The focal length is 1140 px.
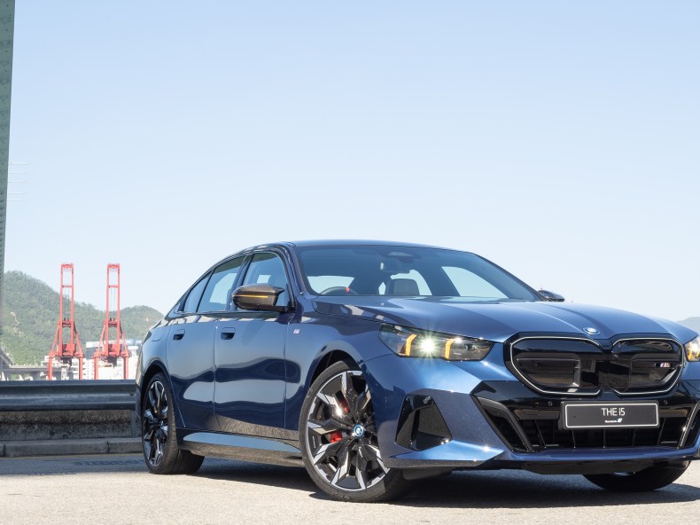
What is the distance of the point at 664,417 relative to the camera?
568 centimetres

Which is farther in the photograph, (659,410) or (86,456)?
(86,456)

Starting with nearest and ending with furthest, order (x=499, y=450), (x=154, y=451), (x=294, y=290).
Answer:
(x=499, y=450) < (x=294, y=290) < (x=154, y=451)

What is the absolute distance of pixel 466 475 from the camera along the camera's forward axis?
771cm

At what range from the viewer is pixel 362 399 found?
5796 millimetres

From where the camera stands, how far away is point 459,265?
24.5 feet

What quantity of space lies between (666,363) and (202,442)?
3117mm

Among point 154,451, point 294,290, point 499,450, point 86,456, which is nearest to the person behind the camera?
point 499,450

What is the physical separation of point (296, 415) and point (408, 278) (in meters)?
1.26

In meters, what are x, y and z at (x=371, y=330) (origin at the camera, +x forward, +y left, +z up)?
(5.83, -0.11, -0.35)

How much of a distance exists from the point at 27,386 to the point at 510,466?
13.7m

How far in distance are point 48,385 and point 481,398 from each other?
1446 centimetres

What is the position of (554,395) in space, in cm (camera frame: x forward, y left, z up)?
(543, -97, -63)

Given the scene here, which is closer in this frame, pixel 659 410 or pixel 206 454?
pixel 659 410

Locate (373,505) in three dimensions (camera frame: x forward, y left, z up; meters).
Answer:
(5.66, -0.12, -1.20)

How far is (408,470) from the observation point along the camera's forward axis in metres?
5.56

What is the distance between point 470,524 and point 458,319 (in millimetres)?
1049

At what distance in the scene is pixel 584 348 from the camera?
18.2ft

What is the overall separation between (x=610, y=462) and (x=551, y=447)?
0.31 metres

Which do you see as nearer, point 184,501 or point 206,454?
point 184,501

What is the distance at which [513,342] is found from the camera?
548cm

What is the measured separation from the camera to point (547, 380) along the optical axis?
5470 millimetres

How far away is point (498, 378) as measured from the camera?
17.7 feet
